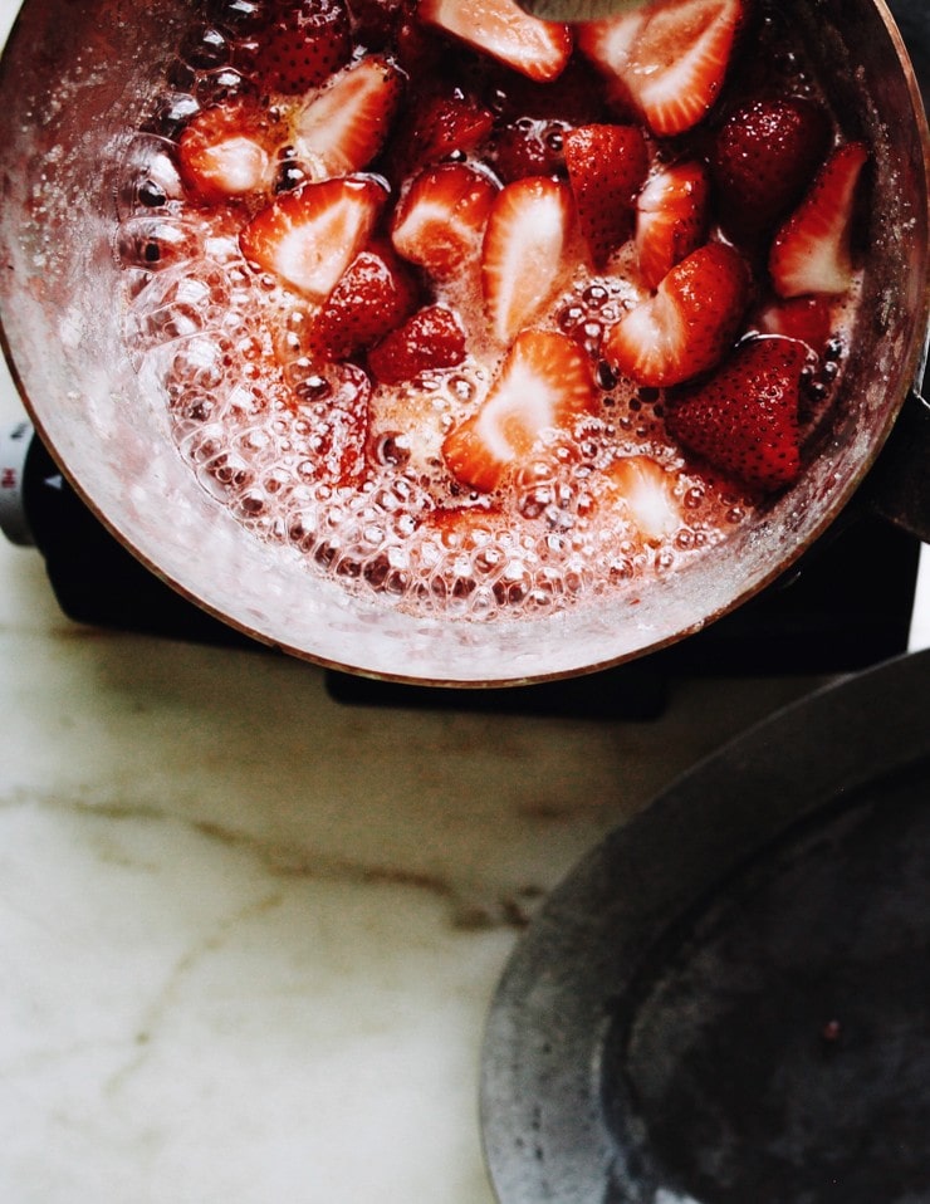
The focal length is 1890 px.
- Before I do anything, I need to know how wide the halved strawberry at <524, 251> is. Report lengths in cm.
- Close to 1.8 cm.
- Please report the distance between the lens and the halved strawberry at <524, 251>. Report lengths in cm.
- It's 42.0 cm away.
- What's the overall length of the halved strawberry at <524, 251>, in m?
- 0.038 m end to end.
